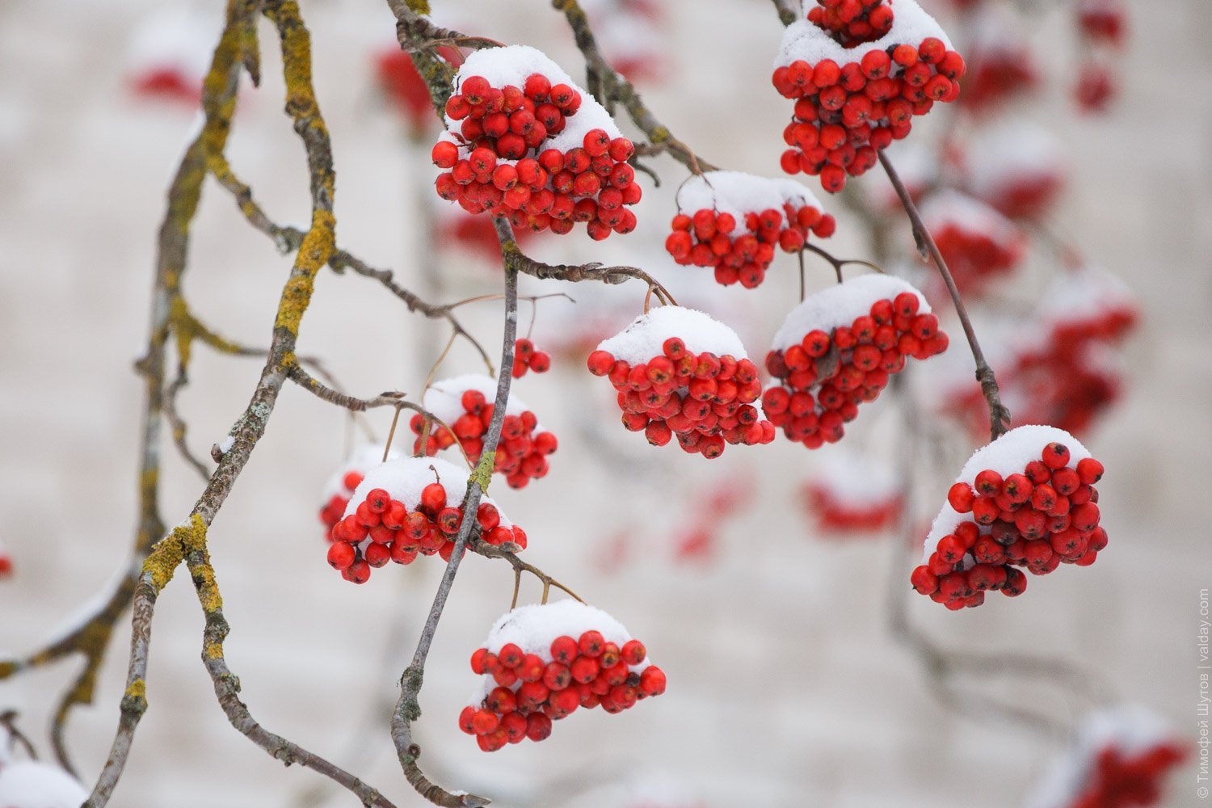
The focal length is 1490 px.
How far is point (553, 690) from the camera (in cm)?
63.2
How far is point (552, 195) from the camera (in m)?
0.64
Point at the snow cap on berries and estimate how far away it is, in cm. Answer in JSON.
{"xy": [1003, 465], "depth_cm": 67.5}
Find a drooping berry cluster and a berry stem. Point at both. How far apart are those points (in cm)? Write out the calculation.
Drooping berry cluster: pixel (535, 147), depth ≈ 64.2 cm
Berry stem: pixel (959, 305), depth ≈ 70.1 cm
Gap across the image ≈ 20.6 cm
Depth gap = 70.1 − 64.2 = 5.9 cm
Straight-line distance = √(gap across the image² + depth gap²) = √(20.6² + 5.9²) = 21.4 cm
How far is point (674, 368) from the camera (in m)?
0.64
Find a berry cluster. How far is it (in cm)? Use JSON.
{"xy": [555, 671], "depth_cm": 62.5}
